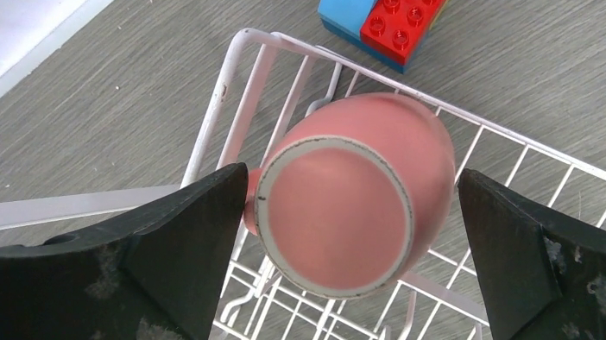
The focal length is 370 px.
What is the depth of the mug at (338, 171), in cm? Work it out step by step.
Actual span ≈ 6.2 cm
Endpoints: (295, 124), (418, 259)
Span in pixels = √((418 - 295)² + (259 - 124)²) = 183 px
Depth = focal length × actual span / span in pixels = 370 × 6.2 / 183 = 12.5 cm
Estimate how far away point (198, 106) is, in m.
0.30
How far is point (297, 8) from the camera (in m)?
0.27
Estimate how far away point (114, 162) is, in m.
0.33
